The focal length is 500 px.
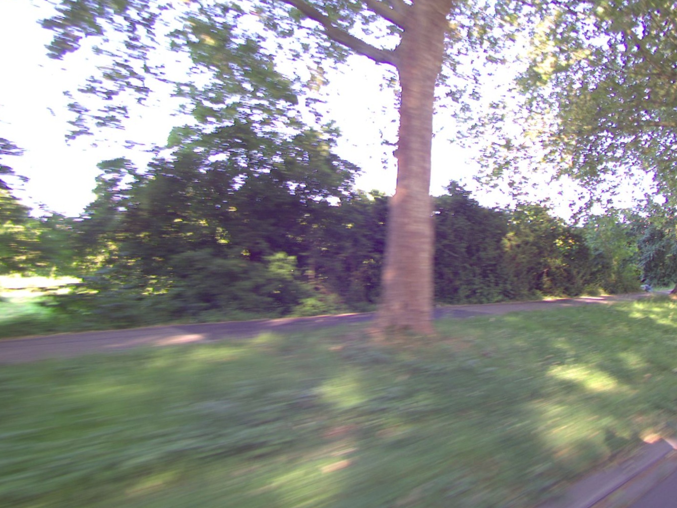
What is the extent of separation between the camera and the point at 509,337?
8.85m

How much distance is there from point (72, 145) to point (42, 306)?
5273 mm

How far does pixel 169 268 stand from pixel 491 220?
479 inches

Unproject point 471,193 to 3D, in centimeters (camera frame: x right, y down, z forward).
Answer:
(496, -216, 1870)

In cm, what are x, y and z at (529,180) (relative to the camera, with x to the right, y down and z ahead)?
(808, -300, 2110)

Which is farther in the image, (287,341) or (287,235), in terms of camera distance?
(287,235)

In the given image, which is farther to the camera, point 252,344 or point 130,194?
point 130,194

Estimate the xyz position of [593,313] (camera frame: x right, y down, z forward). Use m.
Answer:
(6.40, 1.43, 12.43)

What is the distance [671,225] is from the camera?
36.8 metres

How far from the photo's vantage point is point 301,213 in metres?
16.0

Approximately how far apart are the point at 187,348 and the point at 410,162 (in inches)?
176

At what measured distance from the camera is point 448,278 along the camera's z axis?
18314 mm

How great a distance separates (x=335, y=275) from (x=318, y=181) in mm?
3537

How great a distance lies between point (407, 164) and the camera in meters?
8.32

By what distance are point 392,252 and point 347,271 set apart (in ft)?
27.3

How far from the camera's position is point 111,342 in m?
7.94

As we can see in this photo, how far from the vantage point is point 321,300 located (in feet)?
43.6

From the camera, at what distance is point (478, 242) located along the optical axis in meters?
19.4

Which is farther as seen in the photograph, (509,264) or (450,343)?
(509,264)

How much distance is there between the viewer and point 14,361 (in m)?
5.98

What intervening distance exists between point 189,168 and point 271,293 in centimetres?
416

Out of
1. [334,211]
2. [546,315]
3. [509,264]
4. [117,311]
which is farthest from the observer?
[509,264]

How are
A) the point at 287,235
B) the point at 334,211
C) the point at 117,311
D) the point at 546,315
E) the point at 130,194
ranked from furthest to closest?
the point at 334,211
the point at 287,235
the point at 130,194
the point at 546,315
the point at 117,311
